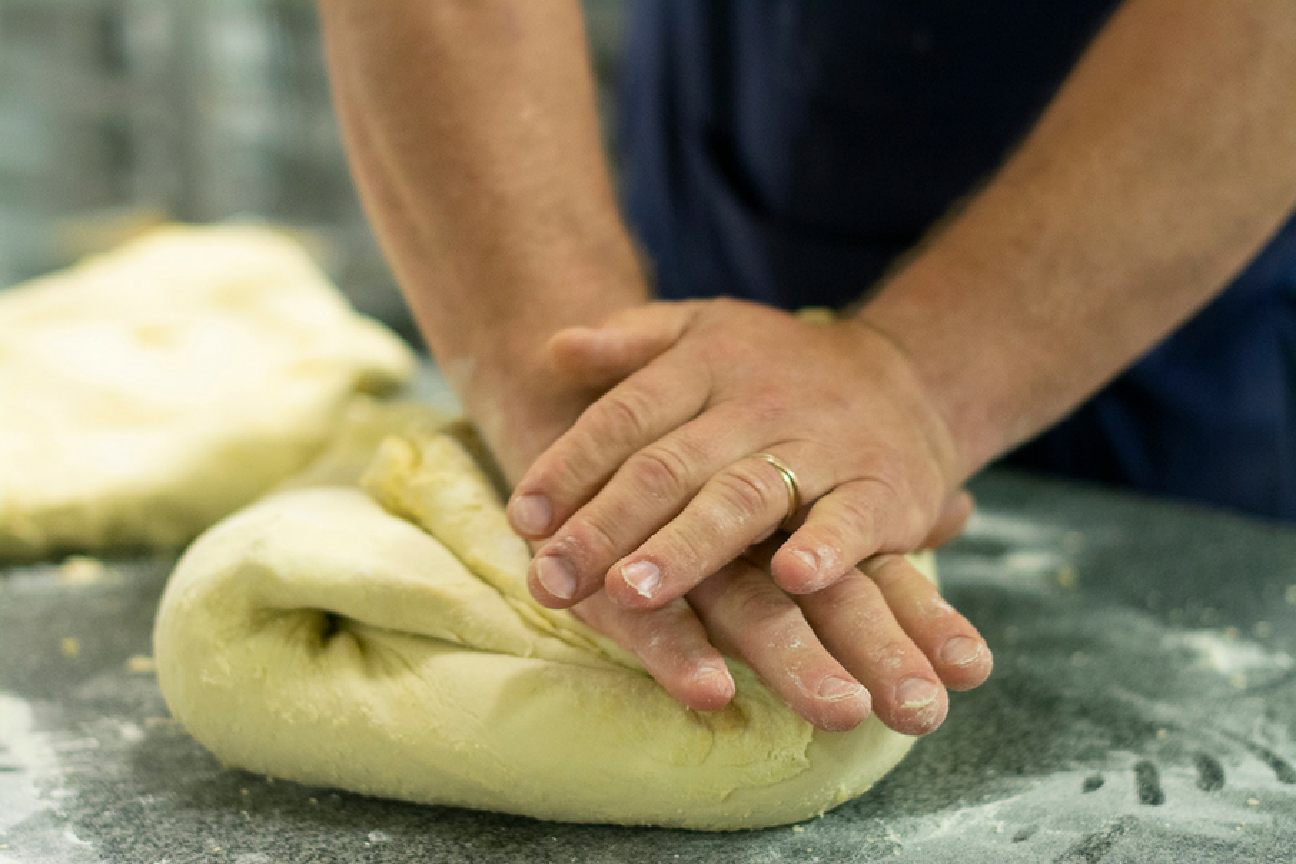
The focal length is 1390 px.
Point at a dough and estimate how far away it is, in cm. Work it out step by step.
Pixel: (464, 668)
Opposite edges: (172, 577), (864, 788)
Size in pixels = √((864 − 172)² + (788 − 577)²) = 723 px
Physical size ≈ 19.8 cm
Depth = focal length × physical size / size in pixels = 1390 × 19.8 / 723 = 38.1 cm
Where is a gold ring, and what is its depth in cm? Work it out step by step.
Pixel: (788, 484)
Opposite edges: (774, 455), (790, 529)
Size in pixels = √((790 − 774)² + (529 − 455)²) = 76 px
Physical size ≈ 2.0 cm
Depth = focal length × physical size / size in pixels = 1390 × 2.0 / 76 = 36.6 cm
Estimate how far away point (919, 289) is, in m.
0.425
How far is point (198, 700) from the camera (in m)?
0.381
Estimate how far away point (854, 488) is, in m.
0.371
